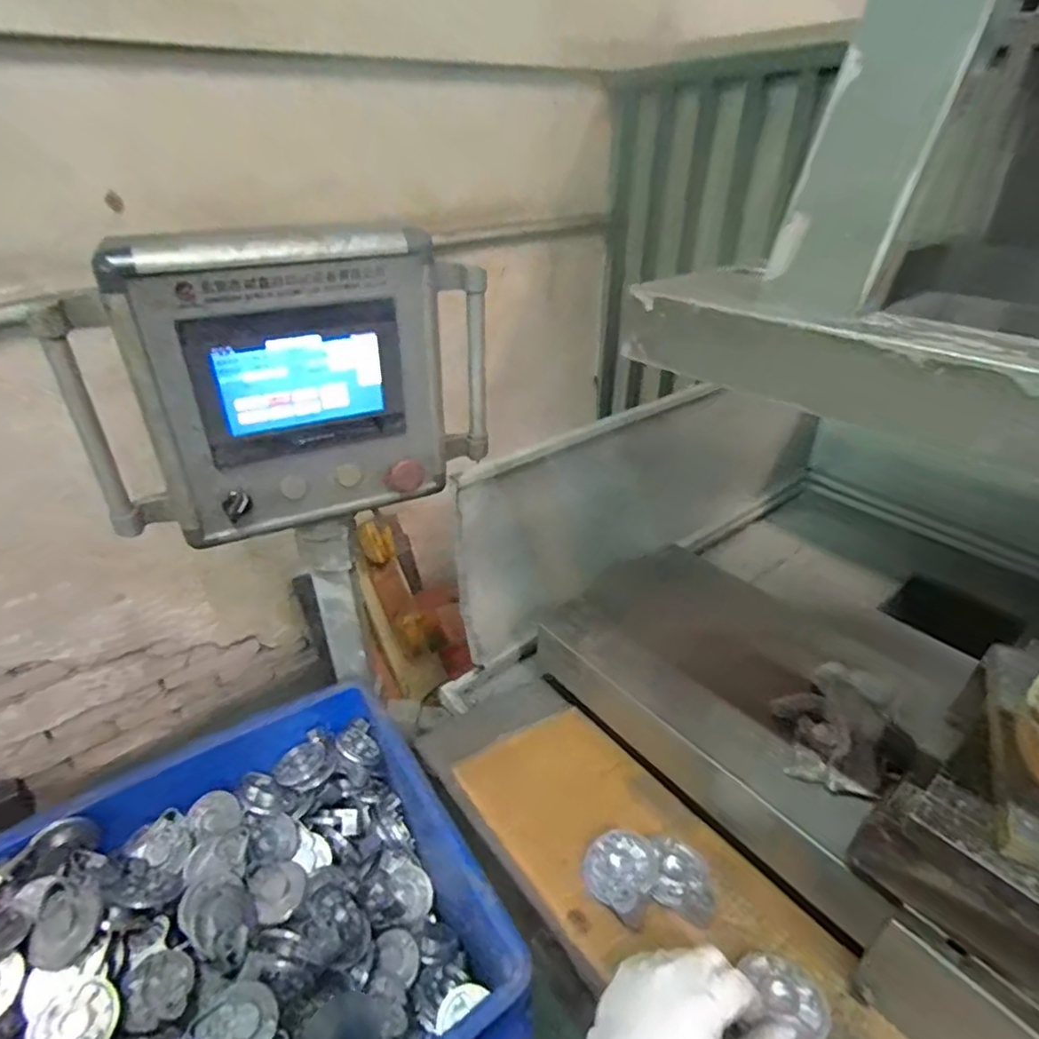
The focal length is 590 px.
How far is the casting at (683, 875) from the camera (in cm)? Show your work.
Edge pixels: (651, 837), (705, 925)
Real size ~ 9.0 cm
Size in pixels = sqrt((705 - 651)**2 + (925 - 837)**2) = 103 px
Depth = focal length * real size / size in pixels = 590 * 9.0 / 103 = 51.6 cm
